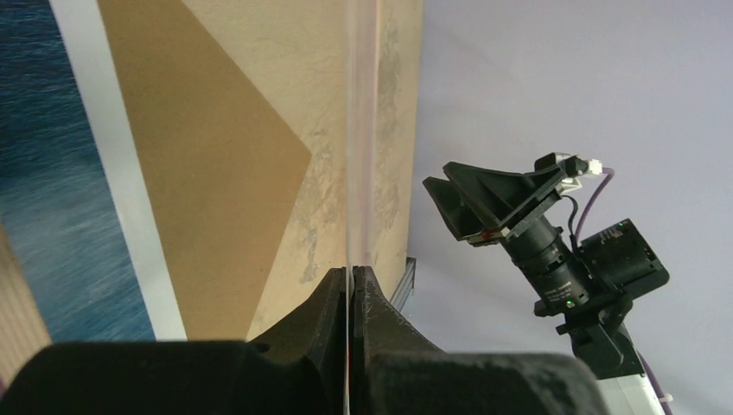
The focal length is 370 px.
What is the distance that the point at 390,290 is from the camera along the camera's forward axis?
26.67 inches

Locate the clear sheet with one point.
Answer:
(361, 130)

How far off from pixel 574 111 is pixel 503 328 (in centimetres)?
46.3

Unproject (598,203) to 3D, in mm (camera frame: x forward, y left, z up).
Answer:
(599, -368, 12)

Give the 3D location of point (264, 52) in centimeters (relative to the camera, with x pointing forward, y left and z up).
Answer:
(23.6, 6.9, 10.1)

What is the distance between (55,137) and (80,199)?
0.082 feet

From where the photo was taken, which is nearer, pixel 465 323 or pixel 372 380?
pixel 372 380

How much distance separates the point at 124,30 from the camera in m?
0.149

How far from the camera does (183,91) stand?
0.181 metres

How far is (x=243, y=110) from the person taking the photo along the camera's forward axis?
8.79 inches

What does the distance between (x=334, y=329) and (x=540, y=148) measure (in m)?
0.595

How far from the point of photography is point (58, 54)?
129mm

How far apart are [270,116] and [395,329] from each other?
7.95 inches

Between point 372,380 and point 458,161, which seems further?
point 458,161

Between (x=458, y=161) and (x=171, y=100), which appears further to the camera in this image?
(x=458, y=161)

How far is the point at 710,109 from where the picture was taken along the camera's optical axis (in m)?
0.496

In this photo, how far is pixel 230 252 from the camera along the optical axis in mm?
238

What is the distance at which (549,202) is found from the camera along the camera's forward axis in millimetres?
385
